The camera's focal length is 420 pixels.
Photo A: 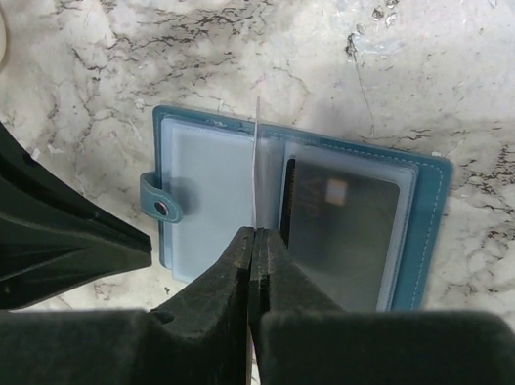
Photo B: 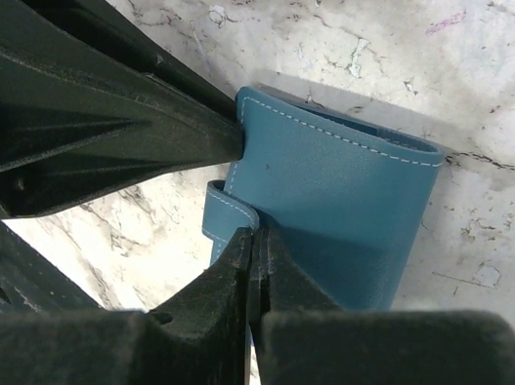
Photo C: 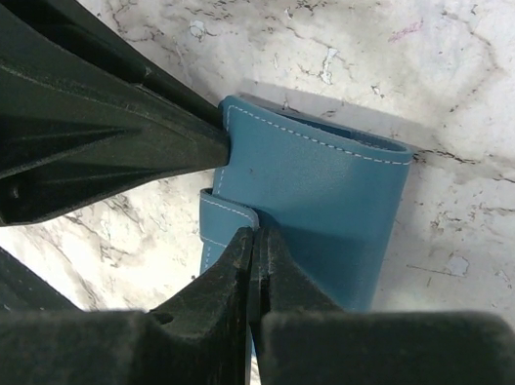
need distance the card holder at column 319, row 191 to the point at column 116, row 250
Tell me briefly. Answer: Estimated: 16.3 cm.
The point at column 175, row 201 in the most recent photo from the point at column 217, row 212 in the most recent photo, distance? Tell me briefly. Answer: The distance is about 5.3 cm.
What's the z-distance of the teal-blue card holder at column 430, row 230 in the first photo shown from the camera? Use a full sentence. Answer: The teal-blue card holder at column 430, row 230 in the first photo shown sits about 17.8 cm away.
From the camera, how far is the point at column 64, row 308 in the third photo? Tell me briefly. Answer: Around 33.1 cm.
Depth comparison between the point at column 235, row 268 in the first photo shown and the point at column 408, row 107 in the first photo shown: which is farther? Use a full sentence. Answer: I think the point at column 408, row 107 in the first photo shown.
